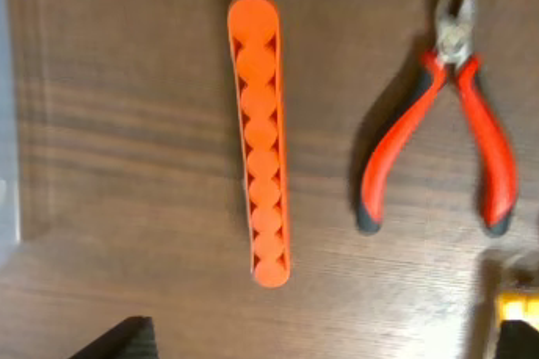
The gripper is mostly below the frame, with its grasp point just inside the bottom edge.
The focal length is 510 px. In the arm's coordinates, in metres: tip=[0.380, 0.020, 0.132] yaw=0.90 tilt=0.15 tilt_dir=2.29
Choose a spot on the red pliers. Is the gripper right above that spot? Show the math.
Red pliers: pixel (452, 55)
Where the gripper would land: (313, 148)
Gap right in the image ≈ 0.056 m
Gap up in the image ≈ 0.042 m
Image right, in the arm's axes = (cos(yaw), sin(yaw)) = (cos(0.90), sin(0.90)) = (0.622, 0.783)
Image up, in the arm's axes = (-sin(yaw), cos(yaw)) = (-0.783, 0.622)
Move = gap right × image right + gap up × image up = 0.056 × (0.622, 0.783) + 0.042 × (-0.783, 0.622) = (0.002, 0.070) m
Target = tip + move = (0.380, 0.020) + (0.002, 0.070) = (0.382, 0.090) m
Length of the move = √(0.002² + 0.070²) = 0.070 m
Lined up (within 0.02 m)? 0.070 ≥ 0.02, so no
